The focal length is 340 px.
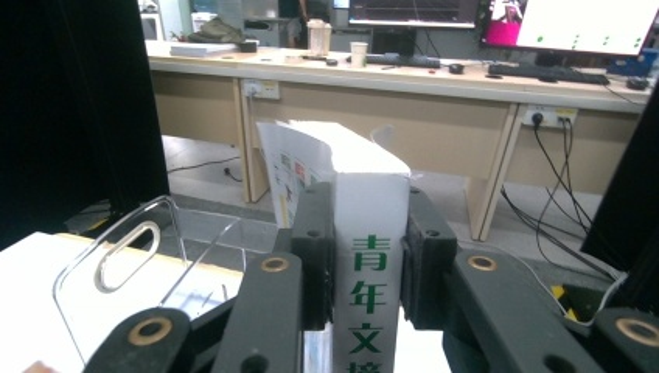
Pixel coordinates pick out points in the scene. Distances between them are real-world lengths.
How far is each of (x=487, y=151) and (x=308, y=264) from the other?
150.9 centimetres

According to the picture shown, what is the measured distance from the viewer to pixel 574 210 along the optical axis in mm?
1829

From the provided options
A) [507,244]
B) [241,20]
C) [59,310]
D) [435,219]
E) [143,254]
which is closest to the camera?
[435,219]

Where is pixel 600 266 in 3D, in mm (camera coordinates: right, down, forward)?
(1196, 351, 1479)

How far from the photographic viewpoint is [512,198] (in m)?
1.98

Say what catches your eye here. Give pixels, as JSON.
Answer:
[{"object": "clear rack", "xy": [117, 257]}]

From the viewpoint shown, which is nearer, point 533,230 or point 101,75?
point 101,75

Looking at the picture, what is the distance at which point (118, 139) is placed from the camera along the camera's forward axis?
4.602 ft

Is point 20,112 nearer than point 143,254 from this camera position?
No

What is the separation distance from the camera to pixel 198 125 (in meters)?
1.75

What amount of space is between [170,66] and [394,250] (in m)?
1.80

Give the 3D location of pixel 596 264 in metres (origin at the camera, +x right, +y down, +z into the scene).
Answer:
(1.181, 0.345, 1.486)

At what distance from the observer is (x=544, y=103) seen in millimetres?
1254

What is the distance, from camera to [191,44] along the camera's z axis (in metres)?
1.71

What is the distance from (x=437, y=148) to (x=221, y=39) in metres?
1.25

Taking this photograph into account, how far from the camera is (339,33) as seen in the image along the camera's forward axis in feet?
11.90

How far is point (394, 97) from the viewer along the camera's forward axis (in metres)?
1.40

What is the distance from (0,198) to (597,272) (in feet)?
7.74
